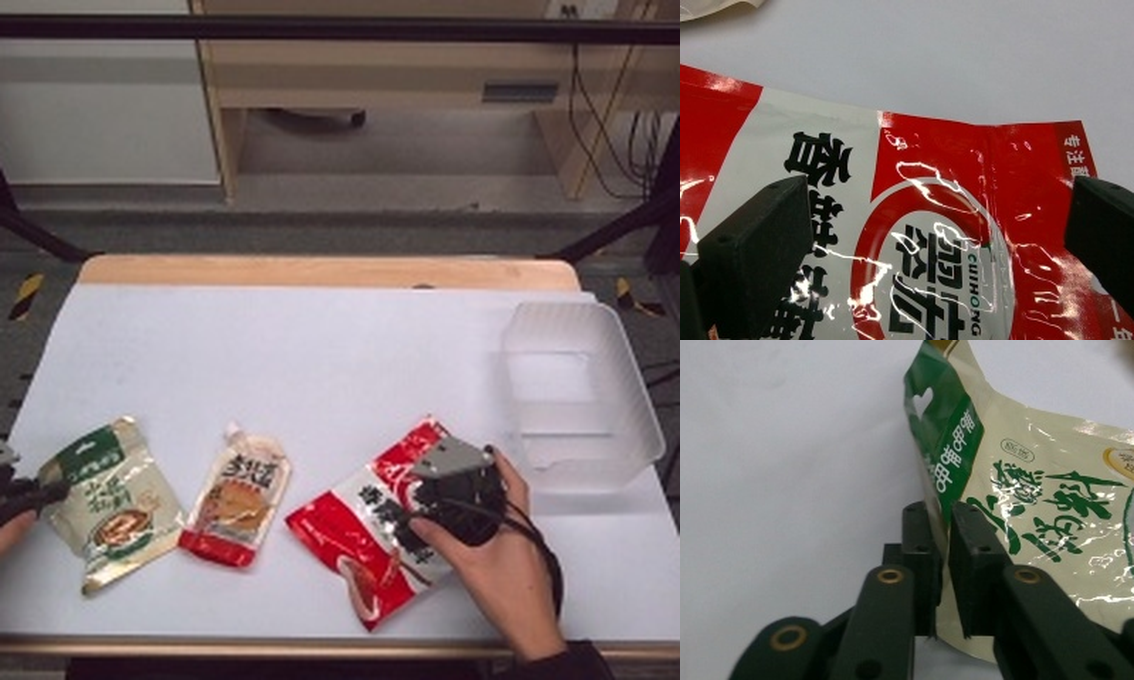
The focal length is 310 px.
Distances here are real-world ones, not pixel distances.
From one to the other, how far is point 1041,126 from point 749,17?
169 millimetres

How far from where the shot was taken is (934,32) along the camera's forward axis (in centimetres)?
19.7

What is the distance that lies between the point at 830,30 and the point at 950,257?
0.471ft

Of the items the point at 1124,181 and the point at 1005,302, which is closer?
the point at 1005,302

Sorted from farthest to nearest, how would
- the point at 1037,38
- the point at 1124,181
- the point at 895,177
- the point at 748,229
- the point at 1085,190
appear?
the point at 1037,38 → the point at 1124,181 → the point at 895,177 → the point at 1085,190 → the point at 748,229

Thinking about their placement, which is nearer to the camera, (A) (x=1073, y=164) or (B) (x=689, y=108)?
(B) (x=689, y=108)

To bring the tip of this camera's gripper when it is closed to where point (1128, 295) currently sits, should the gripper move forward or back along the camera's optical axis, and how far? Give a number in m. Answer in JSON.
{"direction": "back", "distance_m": 0.041}

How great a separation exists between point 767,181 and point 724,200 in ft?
0.051

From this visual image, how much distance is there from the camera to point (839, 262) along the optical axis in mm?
116

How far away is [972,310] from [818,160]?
8.6 cm

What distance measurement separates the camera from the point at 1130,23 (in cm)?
25.0

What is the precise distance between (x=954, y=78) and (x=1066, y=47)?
0.325 feet

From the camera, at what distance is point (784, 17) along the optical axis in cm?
17.8

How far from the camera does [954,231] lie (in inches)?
5.11

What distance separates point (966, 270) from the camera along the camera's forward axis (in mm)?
122

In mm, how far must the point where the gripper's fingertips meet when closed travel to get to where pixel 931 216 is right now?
23

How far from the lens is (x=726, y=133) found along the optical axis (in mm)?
121

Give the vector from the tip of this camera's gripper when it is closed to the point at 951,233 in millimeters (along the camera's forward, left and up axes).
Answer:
(17, -8, -18)

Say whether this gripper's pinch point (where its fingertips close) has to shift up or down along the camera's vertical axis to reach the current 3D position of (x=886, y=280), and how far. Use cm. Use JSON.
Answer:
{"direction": "down", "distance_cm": 3.4}

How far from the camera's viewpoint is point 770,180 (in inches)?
4.68

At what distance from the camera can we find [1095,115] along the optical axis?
18.8 centimetres

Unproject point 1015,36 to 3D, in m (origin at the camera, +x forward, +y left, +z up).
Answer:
(0.211, -0.075, 0.093)

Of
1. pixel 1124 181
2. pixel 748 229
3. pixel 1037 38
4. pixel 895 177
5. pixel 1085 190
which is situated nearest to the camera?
pixel 748 229

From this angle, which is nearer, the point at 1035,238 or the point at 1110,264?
the point at 1110,264

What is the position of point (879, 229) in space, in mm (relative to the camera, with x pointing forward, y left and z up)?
(126, 11, -24)

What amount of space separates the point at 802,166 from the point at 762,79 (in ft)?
0.193

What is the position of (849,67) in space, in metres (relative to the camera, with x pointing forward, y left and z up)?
(0.169, 0.031, 0.056)
